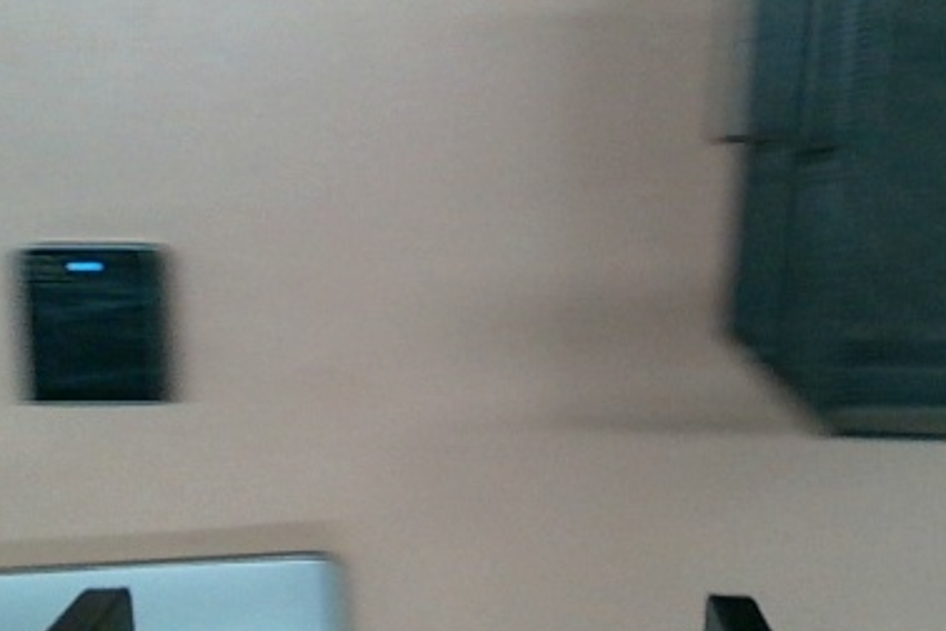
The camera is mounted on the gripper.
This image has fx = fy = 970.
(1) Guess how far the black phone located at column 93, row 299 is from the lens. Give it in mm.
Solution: 499 mm
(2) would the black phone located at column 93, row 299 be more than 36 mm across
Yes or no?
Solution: Yes
